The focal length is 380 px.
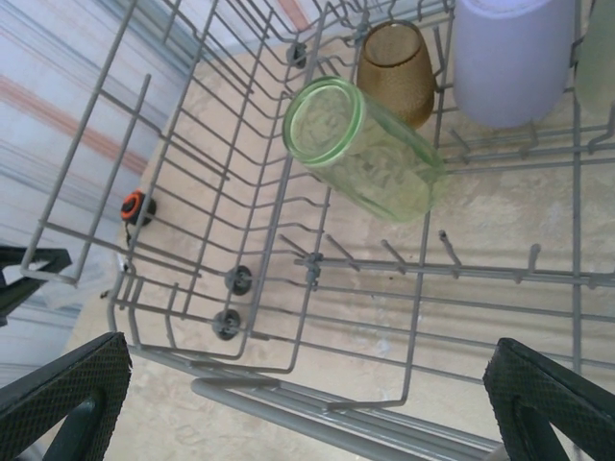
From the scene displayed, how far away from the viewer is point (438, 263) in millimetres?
350

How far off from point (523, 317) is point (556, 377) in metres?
0.261

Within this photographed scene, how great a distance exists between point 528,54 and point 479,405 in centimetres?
25.3

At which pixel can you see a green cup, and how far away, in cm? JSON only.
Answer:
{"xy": [364, 144], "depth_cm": 24.1}

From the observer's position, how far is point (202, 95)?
69.4 cm

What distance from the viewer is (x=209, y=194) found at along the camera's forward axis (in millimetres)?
571

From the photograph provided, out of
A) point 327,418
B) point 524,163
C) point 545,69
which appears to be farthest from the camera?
point 524,163

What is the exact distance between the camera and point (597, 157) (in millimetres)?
310

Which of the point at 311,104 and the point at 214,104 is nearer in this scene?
the point at 311,104

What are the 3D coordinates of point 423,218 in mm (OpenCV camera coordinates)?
(117, -10, 374)

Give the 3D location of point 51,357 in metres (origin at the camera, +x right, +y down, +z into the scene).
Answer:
(-0.458, 0.234, 0.677)

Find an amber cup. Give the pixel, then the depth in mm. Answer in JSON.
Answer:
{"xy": [393, 58], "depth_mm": 300}

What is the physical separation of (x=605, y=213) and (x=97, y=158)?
2.441ft

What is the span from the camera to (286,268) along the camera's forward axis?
0.438m

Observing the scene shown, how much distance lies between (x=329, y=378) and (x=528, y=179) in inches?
10.21

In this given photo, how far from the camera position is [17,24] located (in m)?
0.575

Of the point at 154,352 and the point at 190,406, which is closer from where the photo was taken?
the point at 154,352

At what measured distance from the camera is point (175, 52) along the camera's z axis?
76.5cm

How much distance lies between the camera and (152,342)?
0.519 meters

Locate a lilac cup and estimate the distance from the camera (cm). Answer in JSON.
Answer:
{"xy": [514, 58], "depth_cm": 24.0}
